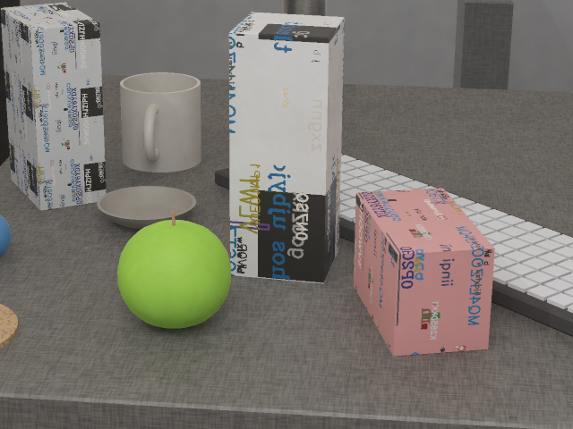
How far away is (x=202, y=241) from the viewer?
3.181ft

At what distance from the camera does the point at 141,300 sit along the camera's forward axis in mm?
963

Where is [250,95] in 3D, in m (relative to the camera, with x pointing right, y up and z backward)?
(-0.027, 0.089, -1.031)

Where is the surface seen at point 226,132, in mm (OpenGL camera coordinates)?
(-62, 86, -1442)

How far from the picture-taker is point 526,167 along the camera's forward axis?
134.5cm

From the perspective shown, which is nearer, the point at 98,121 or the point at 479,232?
the point at 479,232

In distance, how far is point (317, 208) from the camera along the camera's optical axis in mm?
1052

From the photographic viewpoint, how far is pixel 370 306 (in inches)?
40.02

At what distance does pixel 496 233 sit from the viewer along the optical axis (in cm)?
113.1

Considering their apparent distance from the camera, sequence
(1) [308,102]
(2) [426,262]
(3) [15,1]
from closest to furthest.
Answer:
1. (2) [426,262]
2. (1) [308,102]
3. (3) [15,1]

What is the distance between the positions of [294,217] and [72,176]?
0.840 feet

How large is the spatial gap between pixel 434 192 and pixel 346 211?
0.486 ft

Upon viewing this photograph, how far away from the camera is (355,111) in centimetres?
152.1

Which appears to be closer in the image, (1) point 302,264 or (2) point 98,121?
(1) point 302,264

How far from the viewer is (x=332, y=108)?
1.05m

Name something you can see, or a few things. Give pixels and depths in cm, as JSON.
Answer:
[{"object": "mug", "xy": [160, 121], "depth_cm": 130.2}]

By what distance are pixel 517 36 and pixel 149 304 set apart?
3223 millimetres

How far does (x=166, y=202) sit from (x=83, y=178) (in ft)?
0.25
